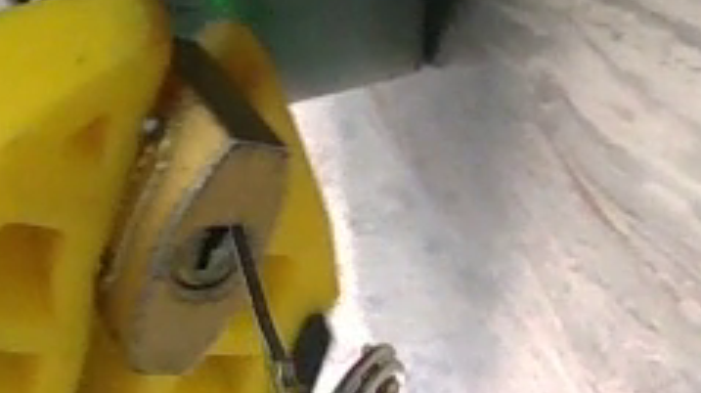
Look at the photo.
width (the small brass padlock at [197, 227])	0.015 metres
the small brass padlock at [197, 227] span	0.034 metres
